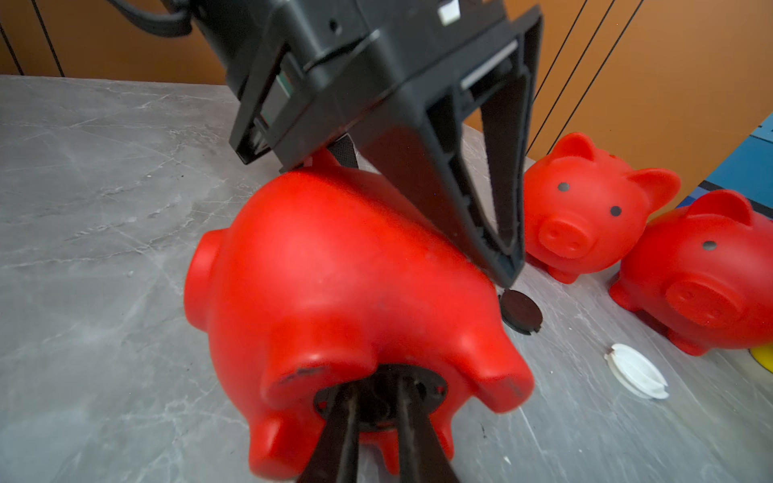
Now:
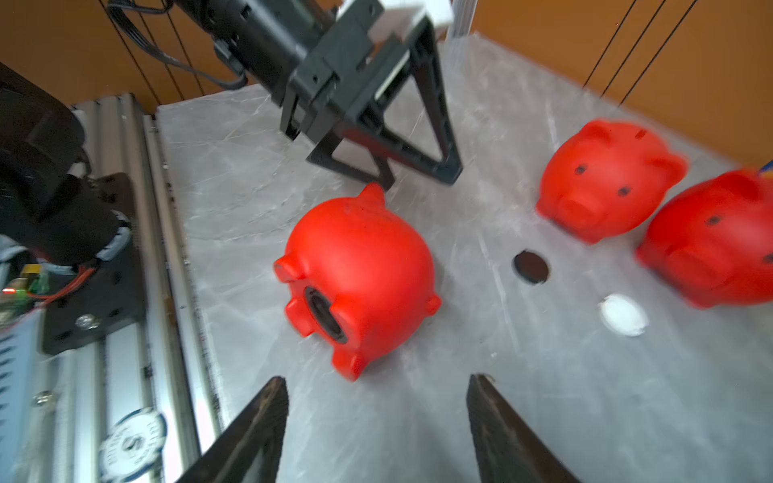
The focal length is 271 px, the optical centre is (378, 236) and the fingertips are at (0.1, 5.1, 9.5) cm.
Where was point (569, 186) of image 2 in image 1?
[551, 207]
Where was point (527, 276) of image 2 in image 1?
[518, 323]
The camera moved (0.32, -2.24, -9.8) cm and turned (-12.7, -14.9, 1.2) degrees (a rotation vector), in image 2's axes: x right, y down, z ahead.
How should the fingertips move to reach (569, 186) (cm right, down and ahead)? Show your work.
In image 1: (551, 207)
Lens distortion: small
Without the rotation = (551, 207) rotated by (12.7, 14.9, -1.2) degrees = (688, 121)
Shift in x = 688 - 569 = 119 px
Pixels from centre = 688 - 378 = 310 px
Depth = (focal length * move right - pixels from centre * move ahead) / shift = (271 * 0.32 - 310 * (-9.8)) / 119 = (86.72 - (-3038)) / 119 = 3124.72 / 119 = 26.3 cm
Right of the camera: about 18.6 cm
Down from the camera: about -4.5 cm
Offset = (right, down, depth) - fingertips = (18.6, -4.5, 26.3) - (0.1, 5.1, 9.5) = (18.5, -9.6, 16.8) cm
Between the fingers? no
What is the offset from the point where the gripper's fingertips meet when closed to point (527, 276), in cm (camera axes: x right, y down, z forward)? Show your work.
In image 1: (518, 323)
Lens distortion: small
Without the rotation = (518, 323) rotated by (12.7, 14.9, -1.2) degrees = (615, 266)
Shift in x = 615 - 527 = 88 px
Pixels from centre = 615 - 378 = 237 px
Depth = (focal length * move right - pixels from centre * move ahead) / shift = (271 * 0.32 - 237 * (-9.8)) / 88 = (86.72 - (-2322.6)) / 88 = 2409.32 / 88 = 27.4 cm
Right of the camera: about 15.1 cm
Down from the camera: about 3.8 cm
Offset = (right, down, depth) - fingertips = (15.1, 3.8, 27.4) - (0.1, 5.1, 9.5) = (15.0, -1.3, 17.9) cm
Between the fingers? no
